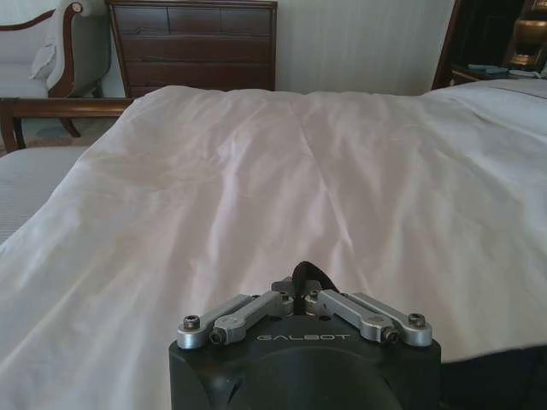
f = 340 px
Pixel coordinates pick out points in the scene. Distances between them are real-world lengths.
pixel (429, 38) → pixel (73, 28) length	9.2 feet.
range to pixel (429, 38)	9.7 feet.
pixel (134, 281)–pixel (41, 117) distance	3.6 feet.
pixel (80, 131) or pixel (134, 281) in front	Pixel (134, 281).
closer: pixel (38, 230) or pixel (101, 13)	Pixel (38, 230).
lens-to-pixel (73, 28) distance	6.8 feet.
